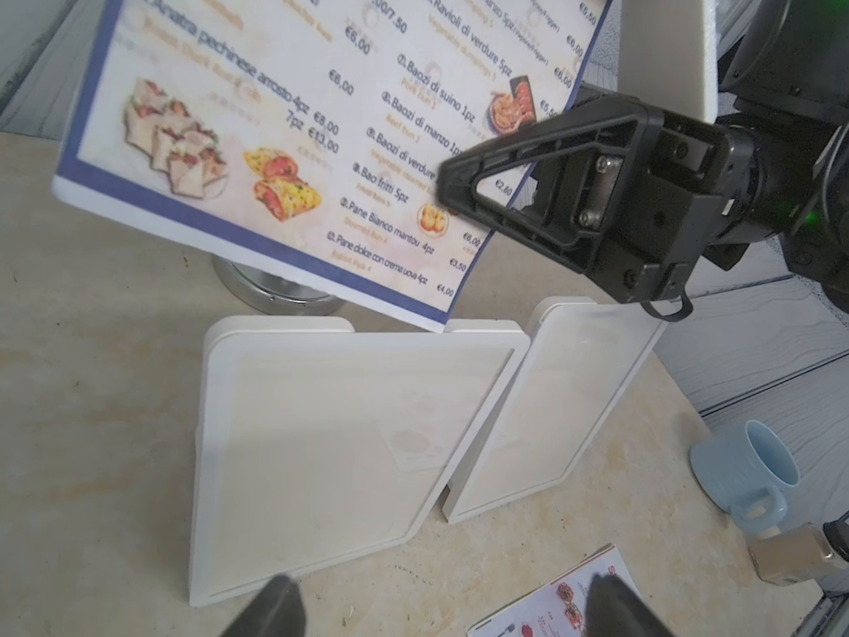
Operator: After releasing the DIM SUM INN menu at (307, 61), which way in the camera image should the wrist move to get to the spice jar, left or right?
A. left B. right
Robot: B. right
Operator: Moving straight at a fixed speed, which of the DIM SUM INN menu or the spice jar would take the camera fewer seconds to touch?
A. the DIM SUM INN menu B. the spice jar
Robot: A. the DIM SUM INN menu
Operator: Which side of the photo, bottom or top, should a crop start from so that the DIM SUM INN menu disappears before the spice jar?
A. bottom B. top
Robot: B. top
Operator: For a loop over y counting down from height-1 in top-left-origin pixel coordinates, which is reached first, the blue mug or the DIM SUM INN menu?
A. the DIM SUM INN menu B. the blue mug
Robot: B. the blue mug
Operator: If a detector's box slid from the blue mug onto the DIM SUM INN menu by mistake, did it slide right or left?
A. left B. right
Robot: A. left
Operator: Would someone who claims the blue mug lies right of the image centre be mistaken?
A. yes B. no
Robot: B. no
